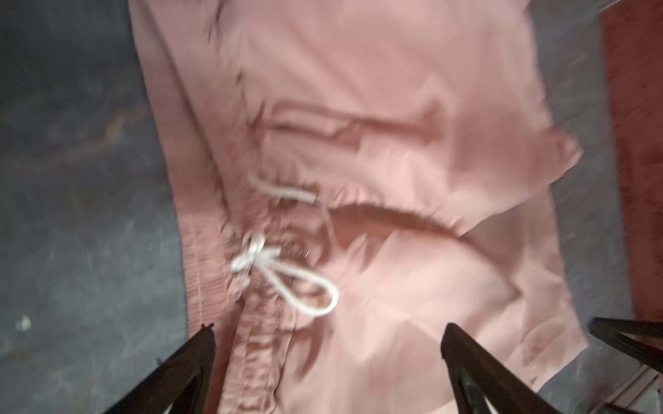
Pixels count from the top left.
distance from fingertips to the white drawstring bow at <287, 283>? Answer in a sentence.
Answer: The gap from the gripper tips to the white drawstring bow at <287, 283> is around 9.2 centimeters.
